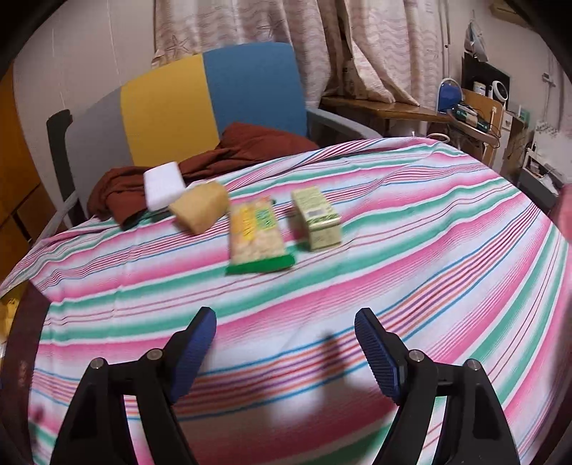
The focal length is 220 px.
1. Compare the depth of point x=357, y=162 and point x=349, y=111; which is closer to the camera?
Point x=357, y=162.
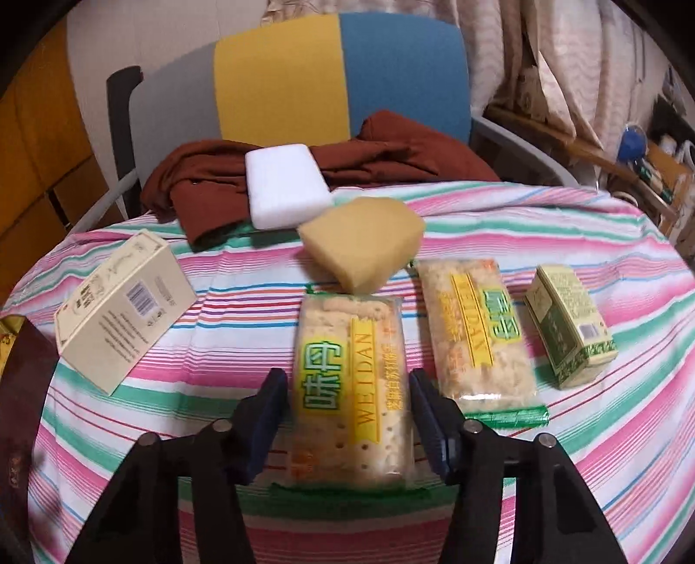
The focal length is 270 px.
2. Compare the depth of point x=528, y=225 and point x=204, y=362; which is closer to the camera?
Point x=204, y=362.
